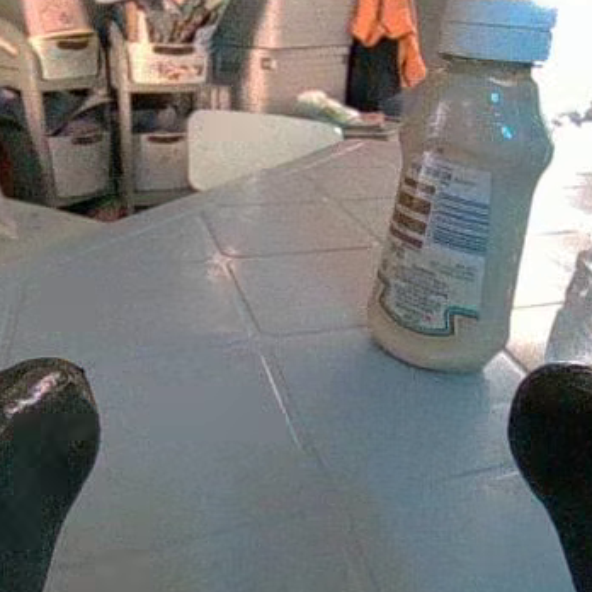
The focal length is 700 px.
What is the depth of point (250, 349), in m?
0.30
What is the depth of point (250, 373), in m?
0.28
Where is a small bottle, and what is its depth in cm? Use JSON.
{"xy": [475, 138], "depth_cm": 24.6}
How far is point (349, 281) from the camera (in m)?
0.38
